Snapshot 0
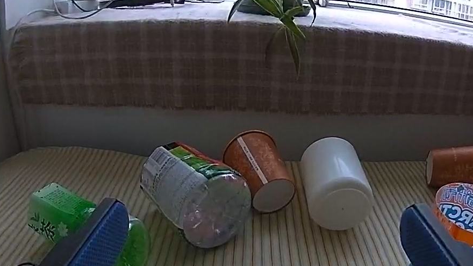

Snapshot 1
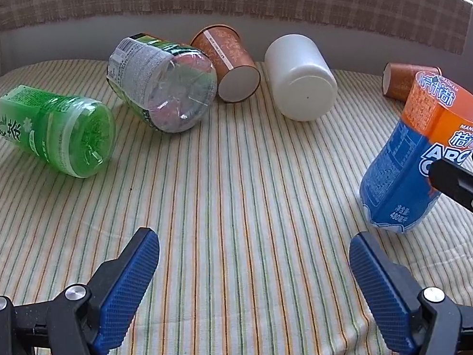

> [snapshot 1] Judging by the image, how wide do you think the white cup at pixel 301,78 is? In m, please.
I'd put it at 0.065m.
